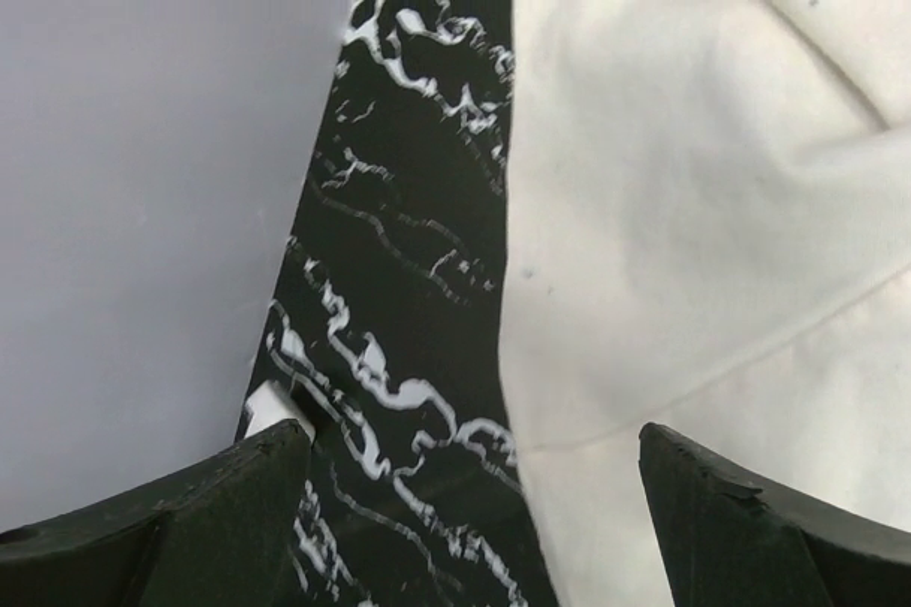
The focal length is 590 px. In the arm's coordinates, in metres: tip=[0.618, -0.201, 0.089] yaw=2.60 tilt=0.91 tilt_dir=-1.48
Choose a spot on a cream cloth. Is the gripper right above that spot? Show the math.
Cream cloth: pixel (733, 275)
Spot straight below the gripper: (587, 397)
Error right in the picture ≈ 0.043 m
Error up in the picture ≈ 0.042 m
Picture right, in the arm's axes = (cos(yaw), sin(yaw)) = (cos(2.60), sin(2.60)) = (-0.857, 0.516)
Picture up, in the arm's axes = (-sin(yaw), cos(yaw)) = (-0.516, -0.857)
Move = error right · picture right + error up · picture up = 0.043 · (-0.857, 0.516) + 0.042 · (-0.516, -0.857) = (-0.059, -0.014) m
New position = tip + move = (0.618, -0.201) + (-0.059, -0.014) = (0.559, -0.215) m
Length of the move = √((-0.059)² + (-0.014)²) = 0.061 m
Lined up (within 0.02 m)? 0.061 ≥ 0.02, so no
